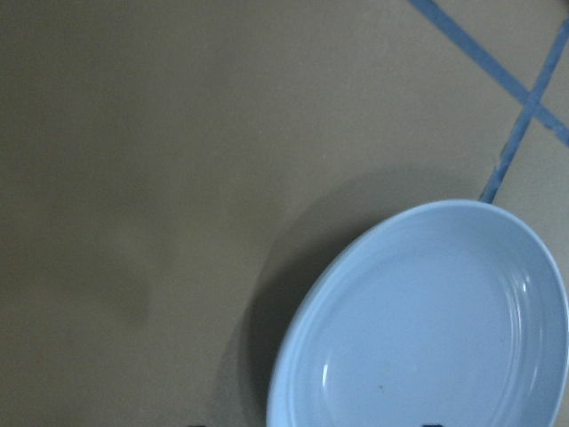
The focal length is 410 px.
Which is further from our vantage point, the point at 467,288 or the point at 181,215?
the point at 467,288

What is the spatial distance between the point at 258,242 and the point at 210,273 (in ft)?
0.09

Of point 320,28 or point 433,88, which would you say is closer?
point 320,28

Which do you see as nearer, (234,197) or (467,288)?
(234,197)

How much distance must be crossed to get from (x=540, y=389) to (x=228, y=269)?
223 mm

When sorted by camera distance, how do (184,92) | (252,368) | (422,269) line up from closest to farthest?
1. (184,92)
2. (252,368)
3. (422,269)

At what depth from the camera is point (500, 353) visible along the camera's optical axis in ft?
0.88

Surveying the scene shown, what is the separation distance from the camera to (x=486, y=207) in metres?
0.22

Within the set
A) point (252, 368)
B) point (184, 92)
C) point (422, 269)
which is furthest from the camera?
point (422, 269)

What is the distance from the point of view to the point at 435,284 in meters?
0.24

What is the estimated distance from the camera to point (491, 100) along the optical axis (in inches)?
9.60

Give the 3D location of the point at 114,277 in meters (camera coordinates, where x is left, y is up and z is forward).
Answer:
(0.075, -0.027, 0.182)

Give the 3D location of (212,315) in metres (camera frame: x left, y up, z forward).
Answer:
(0.035, -0.048, 0.200)

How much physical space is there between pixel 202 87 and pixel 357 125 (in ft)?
0.27

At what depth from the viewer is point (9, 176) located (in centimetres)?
16.4

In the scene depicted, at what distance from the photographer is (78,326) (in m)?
0.18

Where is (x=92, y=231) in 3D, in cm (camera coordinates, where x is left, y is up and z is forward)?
(8.2, -0.7, 17.7)

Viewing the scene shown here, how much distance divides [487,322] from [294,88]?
0.616 ft

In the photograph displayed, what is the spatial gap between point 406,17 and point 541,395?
24.9cm

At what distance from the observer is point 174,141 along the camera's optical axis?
18.5 cm

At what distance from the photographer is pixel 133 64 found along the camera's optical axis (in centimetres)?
17.5

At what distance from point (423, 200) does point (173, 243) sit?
13.9 centimetres

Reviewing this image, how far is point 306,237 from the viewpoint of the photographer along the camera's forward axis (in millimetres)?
212
